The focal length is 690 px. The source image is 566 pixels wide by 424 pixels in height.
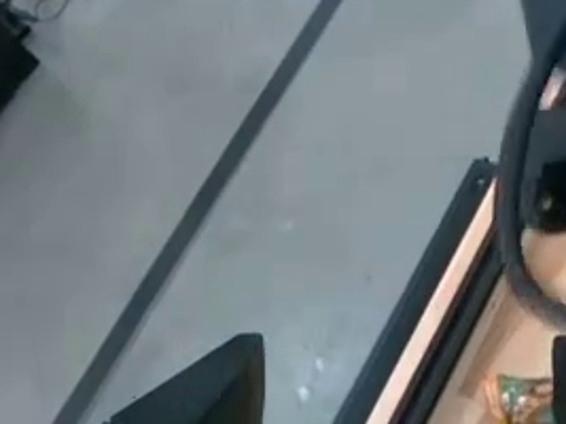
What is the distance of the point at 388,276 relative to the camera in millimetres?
1507

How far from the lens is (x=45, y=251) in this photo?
2088mm

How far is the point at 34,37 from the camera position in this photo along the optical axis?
8.919 ft

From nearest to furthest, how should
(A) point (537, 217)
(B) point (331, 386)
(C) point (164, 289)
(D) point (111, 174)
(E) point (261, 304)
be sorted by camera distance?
(A) point (537, 217) < (B) point (331, 386) < (E) point (261, 304) < (C) point (164, 289) < (D) point (111, 174)

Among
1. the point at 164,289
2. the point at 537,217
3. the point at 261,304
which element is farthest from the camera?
the point at 164,289

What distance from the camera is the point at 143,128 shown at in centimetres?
217.4

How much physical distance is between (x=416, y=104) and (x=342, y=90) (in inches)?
9.22

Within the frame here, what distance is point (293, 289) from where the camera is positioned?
5.274 ft

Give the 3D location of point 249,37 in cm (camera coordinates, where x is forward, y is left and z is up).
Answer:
(216.0, 9.9, 53.6)

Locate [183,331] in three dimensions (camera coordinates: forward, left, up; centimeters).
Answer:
(170.0, 24.1, -29.5)

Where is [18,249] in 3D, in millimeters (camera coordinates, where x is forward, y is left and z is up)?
(2148, 796, -115)

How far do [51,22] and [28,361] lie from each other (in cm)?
140.0

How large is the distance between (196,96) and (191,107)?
3.8cm

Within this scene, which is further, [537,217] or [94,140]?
[94,140]

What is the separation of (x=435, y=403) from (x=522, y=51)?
1362 mm

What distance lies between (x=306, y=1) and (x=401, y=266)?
988mm

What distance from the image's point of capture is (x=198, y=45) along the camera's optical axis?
2248 mm

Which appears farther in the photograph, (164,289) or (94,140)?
(94,140)

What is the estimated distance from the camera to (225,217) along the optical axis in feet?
5.98

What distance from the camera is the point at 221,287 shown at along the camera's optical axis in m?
1.72

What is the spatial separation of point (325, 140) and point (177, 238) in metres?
0.47

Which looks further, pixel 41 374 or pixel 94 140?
pixel 94 140

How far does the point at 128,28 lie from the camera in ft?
8.12
